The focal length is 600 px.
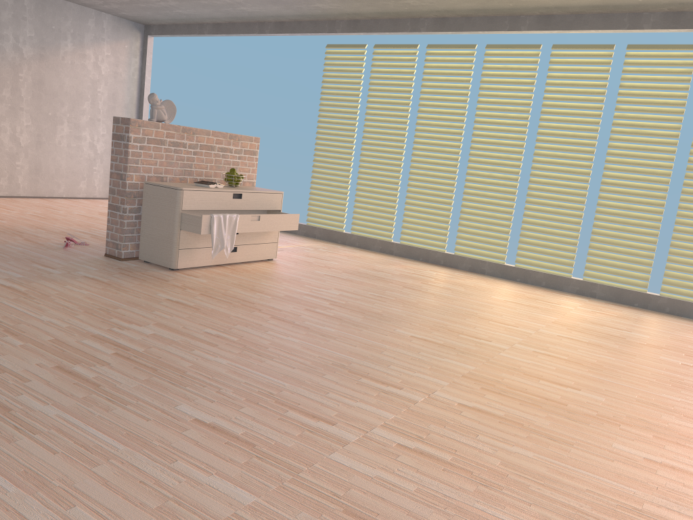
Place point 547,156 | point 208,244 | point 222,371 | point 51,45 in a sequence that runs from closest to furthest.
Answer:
point 222,371 → point 208,244 → point 547,156 → point 51,45

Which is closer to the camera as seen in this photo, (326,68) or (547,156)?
(547,156)

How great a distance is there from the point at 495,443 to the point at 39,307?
2386 mm

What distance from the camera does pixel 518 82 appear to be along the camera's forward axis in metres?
5.69

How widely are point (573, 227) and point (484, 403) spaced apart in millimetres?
3436

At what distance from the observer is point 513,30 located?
5.65m

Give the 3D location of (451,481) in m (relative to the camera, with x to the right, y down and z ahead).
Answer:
(0.33, 0.69, 1.88)

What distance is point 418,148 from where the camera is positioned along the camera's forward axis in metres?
6.30

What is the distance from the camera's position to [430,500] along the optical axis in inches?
69.1

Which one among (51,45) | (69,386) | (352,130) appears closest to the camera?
(69,386)

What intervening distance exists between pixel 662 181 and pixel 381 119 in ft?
9.34

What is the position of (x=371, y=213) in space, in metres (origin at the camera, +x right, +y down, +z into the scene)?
(0.28, -0.52, 6.69)

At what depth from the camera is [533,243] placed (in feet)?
18.8

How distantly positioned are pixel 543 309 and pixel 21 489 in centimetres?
389

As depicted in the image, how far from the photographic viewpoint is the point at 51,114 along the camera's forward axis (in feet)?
24.9

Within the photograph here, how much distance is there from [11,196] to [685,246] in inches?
290

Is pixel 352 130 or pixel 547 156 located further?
pixel 352 130

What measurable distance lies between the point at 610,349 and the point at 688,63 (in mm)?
2744

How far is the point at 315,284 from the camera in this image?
455cm

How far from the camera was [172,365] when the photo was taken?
2550 mm

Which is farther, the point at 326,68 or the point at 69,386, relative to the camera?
the point at 326,68

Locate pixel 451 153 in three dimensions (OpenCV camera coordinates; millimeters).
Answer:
(1064, -1085, 6107)

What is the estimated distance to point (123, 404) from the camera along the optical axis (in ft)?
6.99
